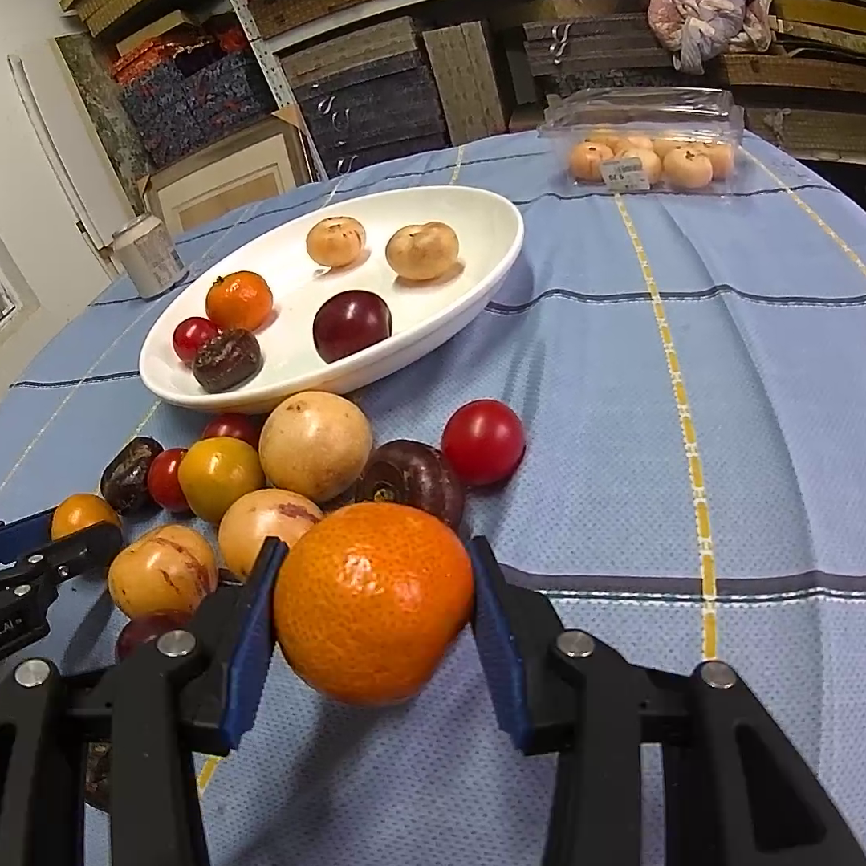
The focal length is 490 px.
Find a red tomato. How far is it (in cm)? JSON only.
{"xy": [481, 441], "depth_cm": 16.7}
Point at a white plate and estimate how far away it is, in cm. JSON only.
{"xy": [481, 234], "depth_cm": 29.6}
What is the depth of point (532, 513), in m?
0.162
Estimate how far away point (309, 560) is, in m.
0.101
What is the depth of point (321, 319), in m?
0.231
